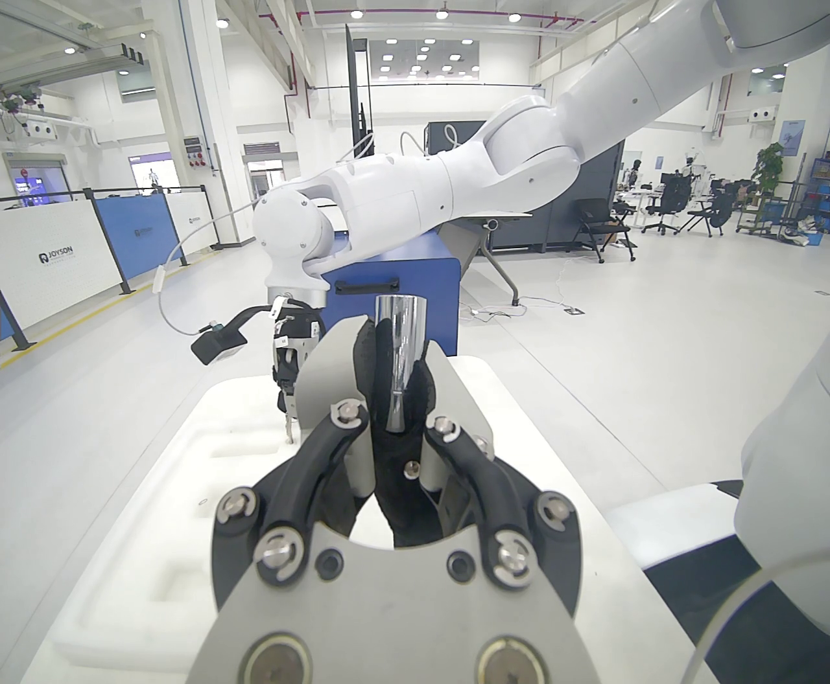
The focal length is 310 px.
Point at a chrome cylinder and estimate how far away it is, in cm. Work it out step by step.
Position in the image: (403, 322)
Edge pixels: (396, 433), (401, 294)
Size in pixels = √((401 - 396)² + (433 - 294)²) = 139 px
Actual size ≈ 5.4 cm
Distance = focal length × actual size / size in pixels = 310 × 5.4 / 139 = 12.0 cm
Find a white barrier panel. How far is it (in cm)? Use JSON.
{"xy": [59, 258], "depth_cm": 277.9}
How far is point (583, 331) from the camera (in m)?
2.18
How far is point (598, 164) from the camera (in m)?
3.75
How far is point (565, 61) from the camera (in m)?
5.43
